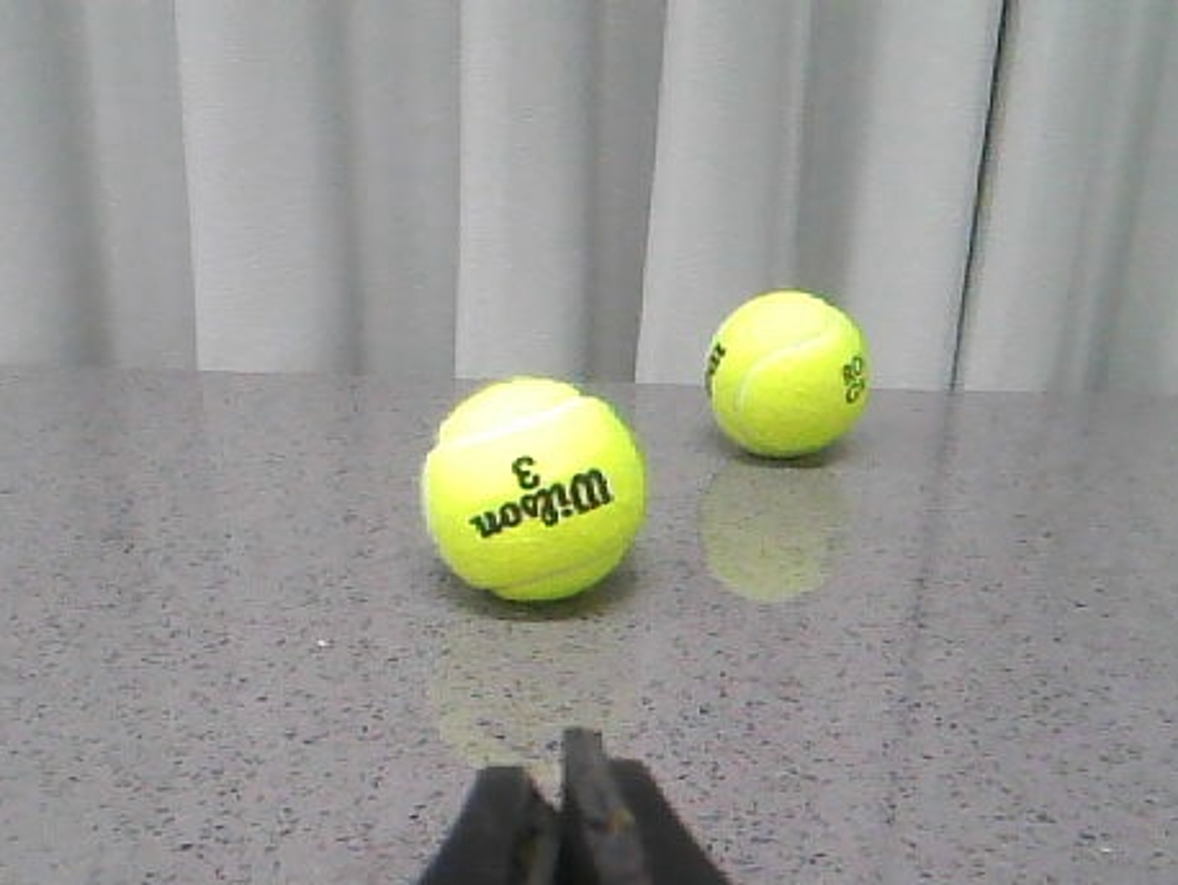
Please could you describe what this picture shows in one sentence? The picture shows two yellow-green tennis balls on a shiny, speckled grey surface in front of a pale grey curtain, with the dark tips of a gripper at the bottom edge.
How wide is the tennis ball near (533, 492), so I know how far to open the claw? 7.0 cm
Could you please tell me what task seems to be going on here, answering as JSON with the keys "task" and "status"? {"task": "possibly approaching a tennis ball to pick it up", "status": "nothing appears to be grasped yet"}
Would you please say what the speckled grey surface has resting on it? Two yellow-green tennis balls are resting on the speckled grey surface.
